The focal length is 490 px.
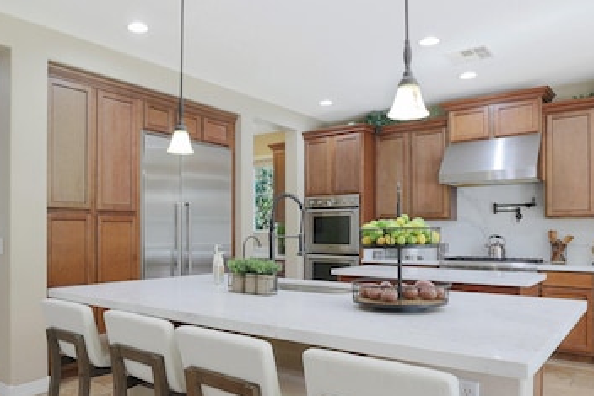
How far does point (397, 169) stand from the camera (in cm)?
599

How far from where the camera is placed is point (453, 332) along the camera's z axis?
1.56 metres

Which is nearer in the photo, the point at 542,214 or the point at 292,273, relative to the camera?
the point at 542,214

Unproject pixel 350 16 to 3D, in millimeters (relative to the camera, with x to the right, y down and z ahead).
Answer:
(344, -1234, 3590)

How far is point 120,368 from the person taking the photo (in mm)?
1863

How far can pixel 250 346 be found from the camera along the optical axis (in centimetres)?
144

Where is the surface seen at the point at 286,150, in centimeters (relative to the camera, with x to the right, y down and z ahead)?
(-17, -60, 658)

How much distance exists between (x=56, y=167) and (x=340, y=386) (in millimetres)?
3124

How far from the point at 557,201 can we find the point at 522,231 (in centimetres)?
52

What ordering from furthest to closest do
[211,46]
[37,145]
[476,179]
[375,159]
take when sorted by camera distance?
1. [375,159]
2. [476,179]
3. [211,46]
4. [37,145]

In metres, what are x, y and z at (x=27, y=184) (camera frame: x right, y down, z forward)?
(-1.91, -0.10, 3.34)

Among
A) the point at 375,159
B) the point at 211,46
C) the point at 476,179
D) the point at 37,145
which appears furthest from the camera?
the point at 375,159

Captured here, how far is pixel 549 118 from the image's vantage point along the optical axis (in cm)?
512

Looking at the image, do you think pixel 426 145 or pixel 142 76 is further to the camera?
pixel 426 145

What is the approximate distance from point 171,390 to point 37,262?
212 centimetres

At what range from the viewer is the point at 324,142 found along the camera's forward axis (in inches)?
246

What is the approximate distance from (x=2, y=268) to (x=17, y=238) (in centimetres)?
27

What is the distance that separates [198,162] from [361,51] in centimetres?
179

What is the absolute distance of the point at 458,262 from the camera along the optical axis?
205 inches

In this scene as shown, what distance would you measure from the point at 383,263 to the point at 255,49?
261cm

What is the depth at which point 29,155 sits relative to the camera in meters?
3.36

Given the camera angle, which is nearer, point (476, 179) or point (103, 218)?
point (103, 218)

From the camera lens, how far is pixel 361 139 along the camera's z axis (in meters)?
6.01
